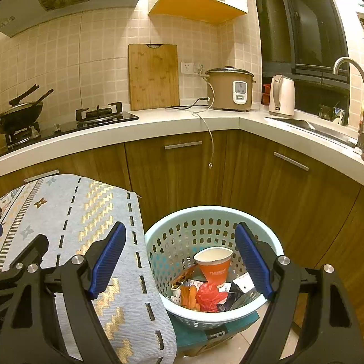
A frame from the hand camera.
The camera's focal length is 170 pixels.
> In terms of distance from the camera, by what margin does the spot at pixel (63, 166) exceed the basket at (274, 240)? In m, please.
Approximately 0.157 m
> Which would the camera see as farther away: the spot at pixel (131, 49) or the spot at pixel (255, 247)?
The spot at pixel (131, 49)
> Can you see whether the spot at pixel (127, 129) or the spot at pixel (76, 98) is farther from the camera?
The spot at pixel (76, 98)
